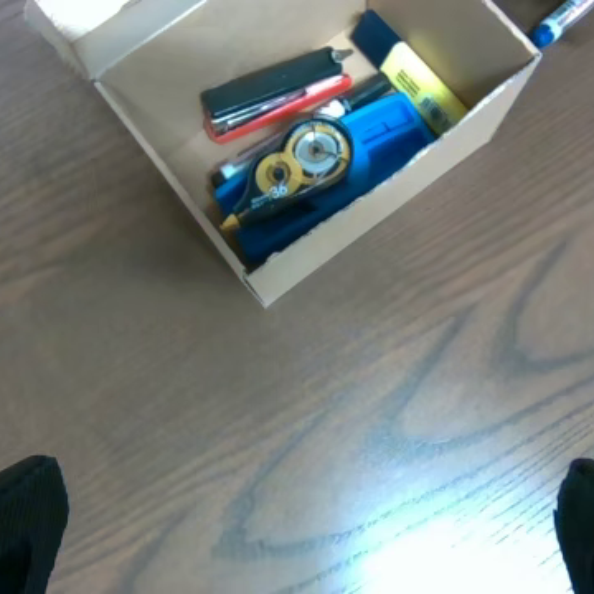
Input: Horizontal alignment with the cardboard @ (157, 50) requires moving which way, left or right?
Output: Left
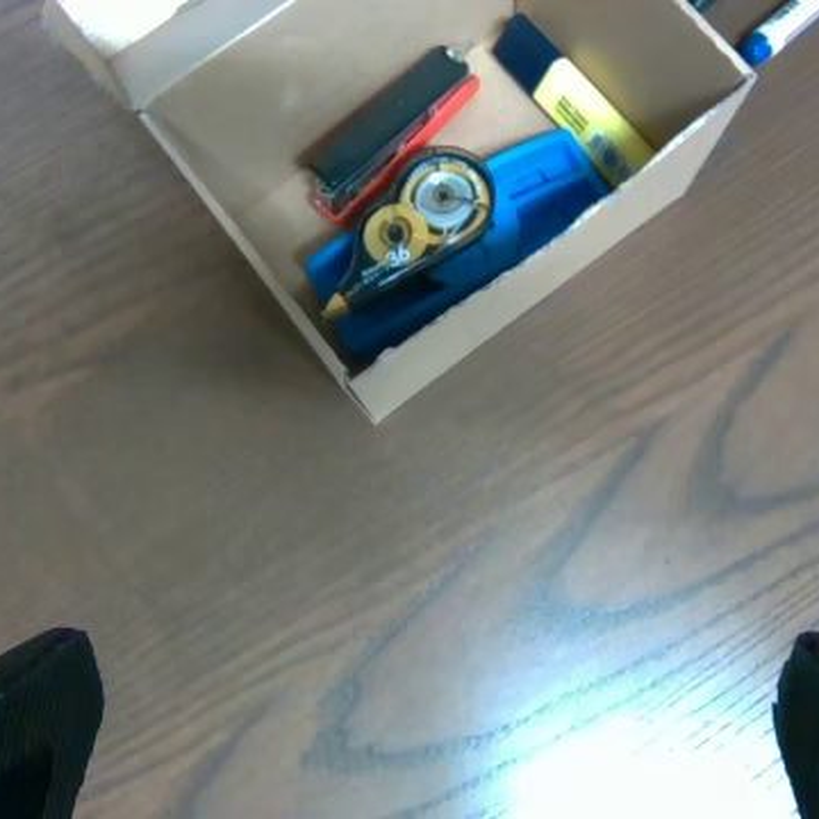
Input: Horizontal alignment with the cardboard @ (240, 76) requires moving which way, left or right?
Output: Left
